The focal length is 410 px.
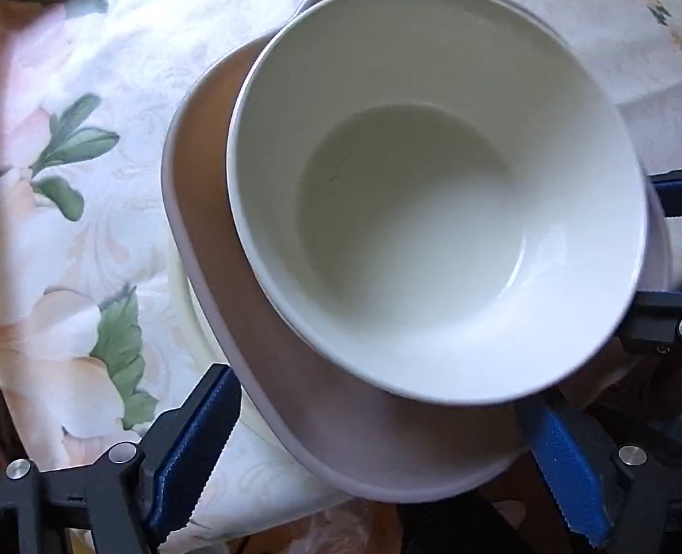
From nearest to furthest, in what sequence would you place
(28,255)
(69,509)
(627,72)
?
(69,509)
(28,255)
(627,72)

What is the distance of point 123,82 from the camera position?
0.196m

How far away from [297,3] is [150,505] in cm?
24.9

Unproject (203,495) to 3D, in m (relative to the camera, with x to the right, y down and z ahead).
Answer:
(-0.071, 0.108, 0.174)

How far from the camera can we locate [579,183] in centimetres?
11.5

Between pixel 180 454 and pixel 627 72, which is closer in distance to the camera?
pixel 180 454

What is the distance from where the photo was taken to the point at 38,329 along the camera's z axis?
0.178 m

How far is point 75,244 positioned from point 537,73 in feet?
0.734

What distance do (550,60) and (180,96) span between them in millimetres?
183

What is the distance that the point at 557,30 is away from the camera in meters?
0.210

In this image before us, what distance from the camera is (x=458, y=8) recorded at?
0.099m

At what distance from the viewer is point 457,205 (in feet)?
0.431

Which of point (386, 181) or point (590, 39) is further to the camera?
point (590, 39)

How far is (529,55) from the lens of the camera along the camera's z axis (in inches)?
4.14

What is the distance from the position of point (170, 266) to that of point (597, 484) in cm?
18.9

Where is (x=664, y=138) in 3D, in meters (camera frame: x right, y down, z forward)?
(0.219, -0.095, 0.202)

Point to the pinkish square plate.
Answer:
(379, 454)

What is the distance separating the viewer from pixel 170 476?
0.075 m
